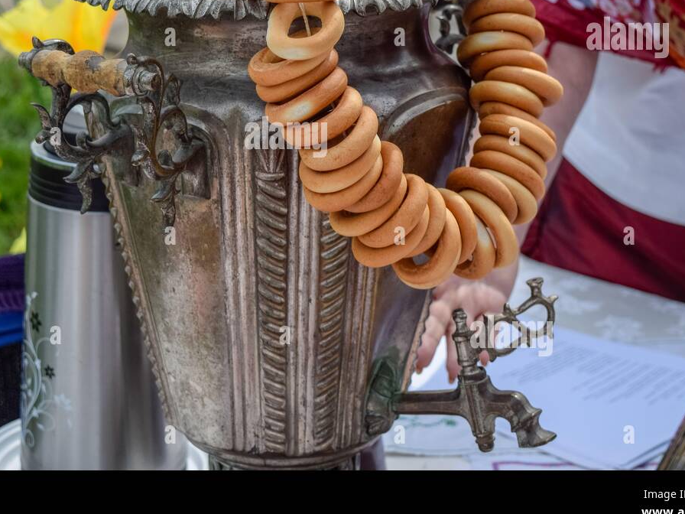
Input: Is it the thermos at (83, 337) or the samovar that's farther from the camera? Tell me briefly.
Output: The thermos is more distant.
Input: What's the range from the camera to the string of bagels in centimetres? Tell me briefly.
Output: Roughly 93.0 centimetres from the viewpoint.
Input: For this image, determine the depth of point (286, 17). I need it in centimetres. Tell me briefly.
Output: That's 91.2 centimetres.
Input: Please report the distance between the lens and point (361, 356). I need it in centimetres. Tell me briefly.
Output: 104.4 centimetres, roughly.
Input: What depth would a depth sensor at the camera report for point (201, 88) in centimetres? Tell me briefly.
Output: Looks like 97.2 centimetres.
